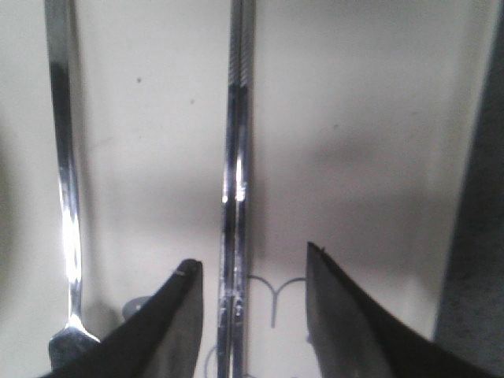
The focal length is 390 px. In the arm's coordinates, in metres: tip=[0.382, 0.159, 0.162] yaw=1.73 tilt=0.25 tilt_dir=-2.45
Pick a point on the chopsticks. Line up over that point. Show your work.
Chopsticks: pixel (237, 198)
Spot straight below the gripper: (272, 241)
Gap right in the picture: about -0.013 m
Gap up in the picture: about 0.018 m
Picture right, in the arm's axes = (cos(yaw), sin(yaw)) = (cos(1.73), sin(1.73)) = (-0.159, 0.987)
Picture up, in the arm's axes = (-sin(yaw), cos(yaw)) = (-0.987, -0.159)
Move = gap right * picture right + gap up * picture up = -0.013 * (-0.159, 0.987) + 0.018 * (-0.987, -0.159) = (-0.016, -0.016) m
Target = tip + move = (0.382, 0.159) + (-0.016, -0.016) = (0.366, 0.143) m
Length of the move = sqrt((-0.016)^2 + (-0.016)^2) = 0.023 m
Already lined up (within 0.02 m)? 0.023 >= 0.02, so no
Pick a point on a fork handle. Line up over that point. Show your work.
Fork handle: pixel (65, 174)
Spot straight below the gripper: (272, 241)
Gap right in the picture: about -0.082 m
Gap up in the picture: about 0.029 m
Picture right, in the arm's axes = (cos(yaw), sin(yaw)) = (cos(1.73), sin(1.73)) = (-0.159, 0.987)
Picture up, in the arm's axes = (-sin(yaw), cos(yaw)) = (-0.987, -0.159)
Move = gap right * picture right + gap up * picture up = -0.082 * (-0.159, 0.987) + 0.029 * (-0.987, -0.159) = (-0.016, -0.086) m
Target = tip + move = (0.382, 0.159) + (-0.016, -0.086) = (0.366, 0.073) m
Length of the move = sqrt((-0.016)^2 + (-0.086)^2) = 0.087 m
Already lined up (within 0.02 m)? 0.087 >= 0.02, so no
